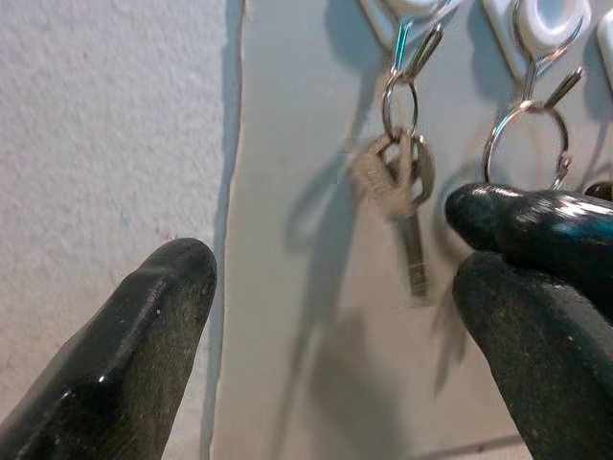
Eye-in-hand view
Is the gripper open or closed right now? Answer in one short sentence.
The gripper is open.
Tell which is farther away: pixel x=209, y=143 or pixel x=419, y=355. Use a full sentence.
When pixel x=209, y=143 and pixel x=419, y=355 are compared by camera distance, the farther is pixel x=419, y=355.
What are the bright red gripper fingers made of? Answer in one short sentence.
The gripper fingers are black, not bright red, and I can't be sure what they're made of.
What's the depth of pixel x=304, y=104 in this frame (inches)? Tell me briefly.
The range from the camera to pixel x=304, y=104 is 5.8 in.
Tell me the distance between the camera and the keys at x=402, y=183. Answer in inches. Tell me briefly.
The scene depth at the keys at x=402, y=183 is 6.3 in.
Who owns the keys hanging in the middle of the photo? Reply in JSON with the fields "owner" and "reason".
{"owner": null, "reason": "The photo doesn't show who the keys belong to."}
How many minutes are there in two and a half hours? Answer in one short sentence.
There are 150 minutes in two and a half hours.
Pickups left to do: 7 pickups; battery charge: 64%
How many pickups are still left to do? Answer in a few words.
7 pickups
